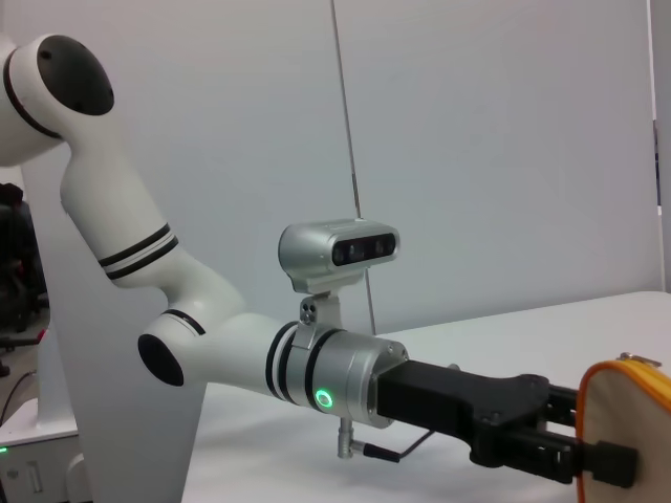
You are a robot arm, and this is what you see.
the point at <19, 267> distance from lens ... 3.171 m
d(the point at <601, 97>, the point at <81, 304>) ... 0.739 m
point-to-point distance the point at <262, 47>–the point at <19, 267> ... 2.820 m
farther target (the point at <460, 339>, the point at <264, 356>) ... the point at <460, 339>
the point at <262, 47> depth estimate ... 0.805 m
